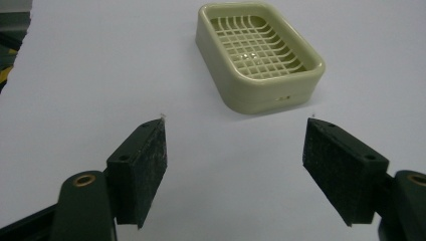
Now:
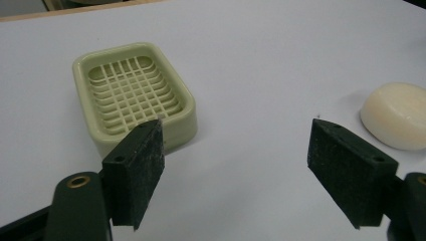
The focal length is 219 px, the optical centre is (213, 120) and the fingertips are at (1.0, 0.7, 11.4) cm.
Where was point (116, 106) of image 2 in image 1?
[239, 57]
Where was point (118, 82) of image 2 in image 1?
[235, 36]
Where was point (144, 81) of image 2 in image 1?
[259, 39]
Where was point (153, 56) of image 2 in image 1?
[268, 17]
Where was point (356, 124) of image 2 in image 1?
out of view
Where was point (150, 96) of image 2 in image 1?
[269, 54]
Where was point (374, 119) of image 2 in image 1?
out of view
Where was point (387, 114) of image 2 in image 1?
out of view
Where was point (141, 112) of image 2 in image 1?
[263, 66]
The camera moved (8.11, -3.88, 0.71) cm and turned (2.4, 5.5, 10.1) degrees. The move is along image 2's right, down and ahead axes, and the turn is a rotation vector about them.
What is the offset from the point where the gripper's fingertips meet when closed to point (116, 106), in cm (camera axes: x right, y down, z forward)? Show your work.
Same point in image 1: (239, 57)
Lens distortion: small
Without the rotation = (239, 57) rotated by (-2.4, -5.5, -10.1) degrees = (207, 65)
Disparity in x = 207 - 116 = 91 px
Pixels from centre = 207 - 213 = -6 px
Depth = (focal length · move right - pixels from centre · move ahead) / disparity = (219 · 8.11 - (-6) · 0.71) / 91 = (1776.09 - (-4.26)) / 91 = 1780.35 / 91 = 19.6 cm
Right of the camera = (x - centre x) · depth / focal length = (116 - 213) · 19.6 / 219 = -8.7 cm
Down from the camera = (y - centre y) · depth / focal length = (106 - 120) · 19.6 / 219 = -1.3 cm
Offset = (right, down, depth) - fingertips = (-8.7, -1.3, 19.6) - (1.0, 0.7, 11.4) = (-9.7, -2.0, 8.2) cm
Would the fingertips close on that exact spot? no
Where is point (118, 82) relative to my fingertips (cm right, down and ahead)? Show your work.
Same point in image 1: (235, 36)
Lens distortion: small
Without the rotation = (235, 36) rotated by (-2.4, -5.5, -10.1) degrees = (200, 46)
Disparity in x = 200 - 118 = 82 px
Pixels from centre = 200 - 213 = -13 px
Depth = (focal length · move right - pixels from centre · move ahead) / disparity = (219 · 8.11 - (-13) · 0.71) / 82 = (1776.09 - (-9.23)) / 82 = 1785.32 / 82 = 21.8 cm
Right of the camera = (x - centre x) · depth / focal length = (118 - 213) · 21.8 / 219 = -9.5 cm
Down from the camera = (y - centre y) · depth / focal length = (82 - 120) · 21.8 / 219 = -3.8 cm
Offset = (right, down, depth) - fingertips = (-9.5, -3.8, 21.8) - (1.0, 0.7, 11.4) = (-10.5, -4.5, 10.4) cm
Would the fingertips close on that exact spot? no
